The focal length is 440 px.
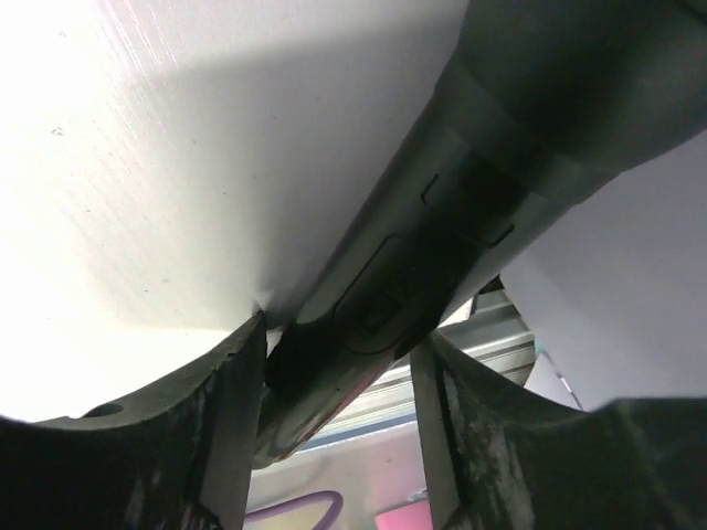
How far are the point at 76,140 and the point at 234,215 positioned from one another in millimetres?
37

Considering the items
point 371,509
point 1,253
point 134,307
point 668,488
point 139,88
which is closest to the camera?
point 668,488

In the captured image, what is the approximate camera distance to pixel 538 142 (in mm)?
70

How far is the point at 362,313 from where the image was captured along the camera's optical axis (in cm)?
11.0

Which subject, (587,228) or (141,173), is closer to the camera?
(141,173)

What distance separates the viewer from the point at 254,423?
0.117 meters

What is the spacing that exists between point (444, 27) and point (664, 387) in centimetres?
12.1

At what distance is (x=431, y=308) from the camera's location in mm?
105

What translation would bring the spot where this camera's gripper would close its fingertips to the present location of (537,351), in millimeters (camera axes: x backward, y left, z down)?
(-64, -95, 22)

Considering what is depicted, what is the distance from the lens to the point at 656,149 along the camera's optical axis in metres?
0.067

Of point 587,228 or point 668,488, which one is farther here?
point 587,228

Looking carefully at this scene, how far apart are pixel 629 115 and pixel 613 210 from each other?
7.7 centimetres

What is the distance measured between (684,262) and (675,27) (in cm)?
7.6

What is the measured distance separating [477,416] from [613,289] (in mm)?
99

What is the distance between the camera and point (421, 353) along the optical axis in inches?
4.57

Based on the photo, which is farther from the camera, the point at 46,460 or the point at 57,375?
the point at 57,375

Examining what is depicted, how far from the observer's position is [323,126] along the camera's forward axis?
9.7 centimetres

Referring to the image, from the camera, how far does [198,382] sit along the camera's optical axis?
8.9 cm

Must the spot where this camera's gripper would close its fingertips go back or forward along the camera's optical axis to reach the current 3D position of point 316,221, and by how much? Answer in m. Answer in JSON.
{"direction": "back", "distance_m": 0.030}

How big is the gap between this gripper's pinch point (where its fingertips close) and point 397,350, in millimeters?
34

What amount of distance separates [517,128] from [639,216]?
7.1cm

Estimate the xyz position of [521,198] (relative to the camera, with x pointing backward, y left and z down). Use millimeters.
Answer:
(-79, -30, -13)

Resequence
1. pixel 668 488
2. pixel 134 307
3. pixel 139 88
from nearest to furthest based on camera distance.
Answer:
pixel 668 488
pixel 139 88
pixel 134 307

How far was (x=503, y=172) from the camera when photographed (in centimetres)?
7.6

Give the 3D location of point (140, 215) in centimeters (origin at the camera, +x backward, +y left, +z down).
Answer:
(-10.3, 5.2, -1.2)

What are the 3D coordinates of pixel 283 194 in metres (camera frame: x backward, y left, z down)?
(-0.109, 0.018, -0.018)

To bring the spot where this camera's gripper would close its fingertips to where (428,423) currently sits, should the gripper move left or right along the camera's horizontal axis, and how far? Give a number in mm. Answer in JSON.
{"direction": "right", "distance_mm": 23}
